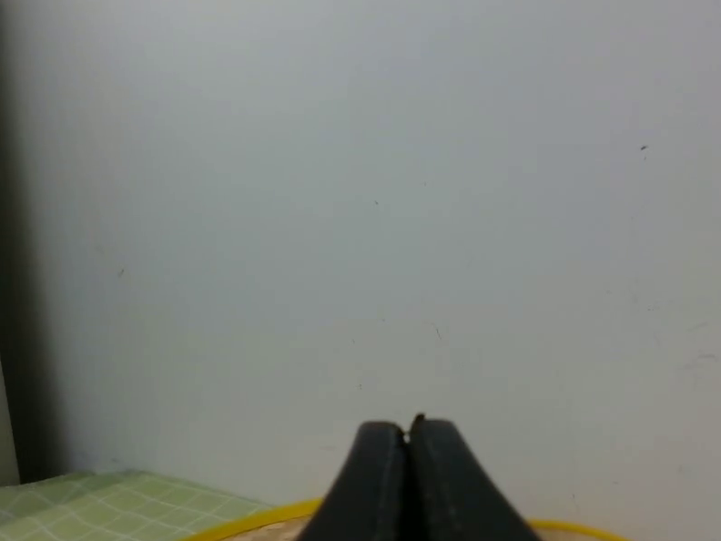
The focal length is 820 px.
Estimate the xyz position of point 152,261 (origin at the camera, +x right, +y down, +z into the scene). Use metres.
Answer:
(-0.264, -0.011, 1.057)

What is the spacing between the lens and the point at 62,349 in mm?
1236

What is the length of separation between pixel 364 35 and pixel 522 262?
26.6 cm

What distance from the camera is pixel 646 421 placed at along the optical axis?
68.3cm

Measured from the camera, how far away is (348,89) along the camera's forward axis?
81.1cm

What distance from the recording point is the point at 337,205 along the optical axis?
0.848m

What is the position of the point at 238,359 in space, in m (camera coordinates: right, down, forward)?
(-0.145, 0.106, 0.992)

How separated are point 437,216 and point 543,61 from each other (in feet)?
0.567

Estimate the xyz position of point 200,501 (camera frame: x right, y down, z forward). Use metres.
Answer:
(-0.203, 0.294, 1.058)

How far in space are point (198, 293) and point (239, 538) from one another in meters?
0.294

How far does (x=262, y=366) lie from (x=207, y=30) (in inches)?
15.14

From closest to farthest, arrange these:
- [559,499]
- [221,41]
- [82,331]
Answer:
[559,499], [221,41], [82,331]

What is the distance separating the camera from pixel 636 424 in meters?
0.690

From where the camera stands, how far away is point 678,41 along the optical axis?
614 millimetres

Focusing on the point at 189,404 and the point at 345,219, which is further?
the point at 189,404

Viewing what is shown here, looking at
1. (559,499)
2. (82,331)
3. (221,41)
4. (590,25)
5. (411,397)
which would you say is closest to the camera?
(590,25)

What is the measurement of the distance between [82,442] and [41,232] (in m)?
0.319

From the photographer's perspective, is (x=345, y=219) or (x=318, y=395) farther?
(x=318, y=395)

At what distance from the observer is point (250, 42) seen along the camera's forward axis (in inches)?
34.73

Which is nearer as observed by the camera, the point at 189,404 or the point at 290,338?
the point at 290,338

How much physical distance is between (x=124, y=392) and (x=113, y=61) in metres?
0.447

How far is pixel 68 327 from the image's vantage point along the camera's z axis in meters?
1.213

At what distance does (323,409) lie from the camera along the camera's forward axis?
3.014ft
